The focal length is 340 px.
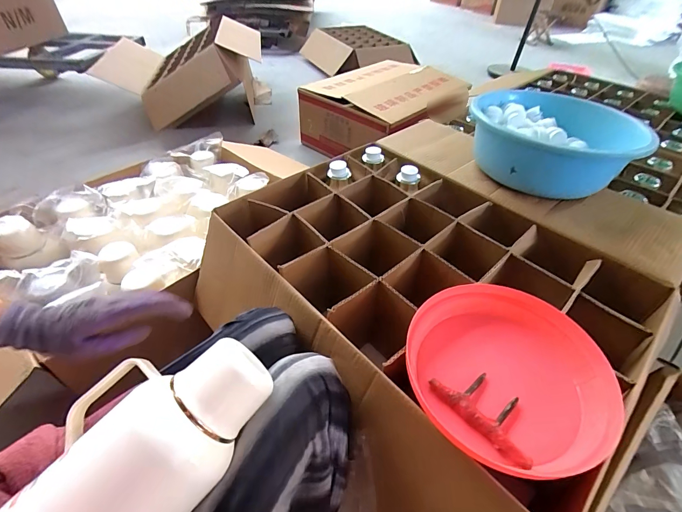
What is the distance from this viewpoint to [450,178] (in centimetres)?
78.8

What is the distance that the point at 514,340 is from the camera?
456 mm

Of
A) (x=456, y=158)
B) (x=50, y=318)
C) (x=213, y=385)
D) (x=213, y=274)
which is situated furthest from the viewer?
(x=456, y=158)

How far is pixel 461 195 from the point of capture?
2.418 feet

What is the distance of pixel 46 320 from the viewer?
0.363 m

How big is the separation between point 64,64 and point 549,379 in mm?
2688

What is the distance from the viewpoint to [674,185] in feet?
2.570

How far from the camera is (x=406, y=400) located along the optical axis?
40.9 cm

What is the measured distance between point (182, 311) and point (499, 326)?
41.6 centimetres

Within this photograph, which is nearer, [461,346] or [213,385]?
[213,385]

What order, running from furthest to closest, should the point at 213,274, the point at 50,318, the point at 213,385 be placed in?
the point at 213,274 → the point at 50,318 → the point at 213,385

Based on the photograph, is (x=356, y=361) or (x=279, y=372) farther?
(x=356, y=361)

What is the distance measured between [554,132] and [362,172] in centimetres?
43.2

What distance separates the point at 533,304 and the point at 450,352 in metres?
0.134

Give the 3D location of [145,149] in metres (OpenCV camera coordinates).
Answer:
(-1.029, -0.561, 1.792)

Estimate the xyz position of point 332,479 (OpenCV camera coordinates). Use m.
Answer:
(-0.010, 0.261, 0.396)

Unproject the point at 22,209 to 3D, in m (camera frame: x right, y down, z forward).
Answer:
(-0.853, -0.125, 0.912)

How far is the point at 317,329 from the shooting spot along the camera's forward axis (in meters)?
0.498

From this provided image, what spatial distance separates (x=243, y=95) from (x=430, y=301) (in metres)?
2.036

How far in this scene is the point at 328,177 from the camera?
2.582 feet

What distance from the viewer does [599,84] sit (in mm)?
1270

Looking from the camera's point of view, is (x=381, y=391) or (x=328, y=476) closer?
(x=328, y=476)

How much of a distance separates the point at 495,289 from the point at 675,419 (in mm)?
412
